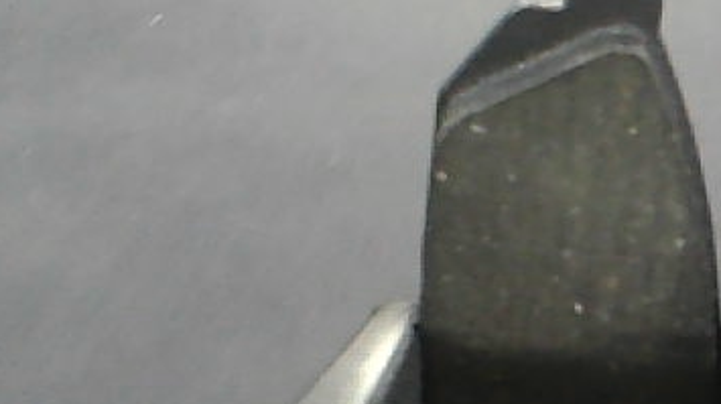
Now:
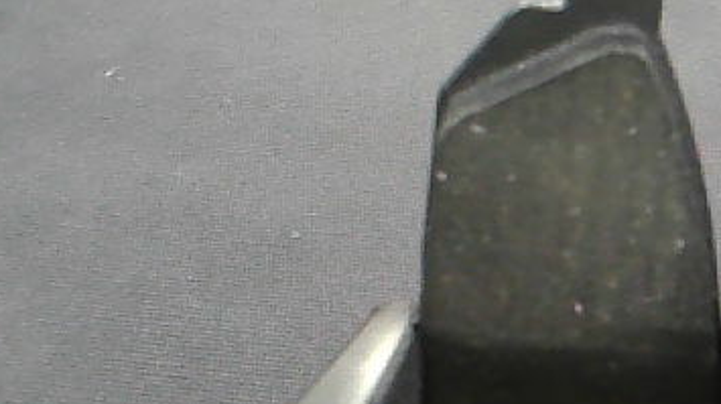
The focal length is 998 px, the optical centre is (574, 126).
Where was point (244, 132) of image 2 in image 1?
[283, 72]
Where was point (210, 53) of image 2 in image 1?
[248, 3]
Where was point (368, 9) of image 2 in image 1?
out of view
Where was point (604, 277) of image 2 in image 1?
moved
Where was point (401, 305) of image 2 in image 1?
on the gripper
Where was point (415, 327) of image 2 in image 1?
on the gripper
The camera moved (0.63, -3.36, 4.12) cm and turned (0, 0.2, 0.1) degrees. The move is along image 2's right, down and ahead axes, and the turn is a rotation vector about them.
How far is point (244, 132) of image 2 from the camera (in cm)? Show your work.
Match in image 1: (283, 72)
Lens distortion: small
With the camera's turn undone = (283, 72) rotated by (0, -0.2, -0.1) degrees = (279, 72)
Disparity in y = 72 - 132 = -60 px
Pixels from centre = 72 - 126 = -54 px
Depth = (focal length * move down - pixels from centre * move ahead) / disparity = (998 * (-3.36) - (-54) * 4.12) / (-60) = (-3353.28 - (-222.48)) / (-60) = -3130.8 / (-60) = 52.2 cm
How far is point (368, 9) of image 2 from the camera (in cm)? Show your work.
Match in image 1: out of view, so can't triangulate
Depth by eye: about 61.5 cm
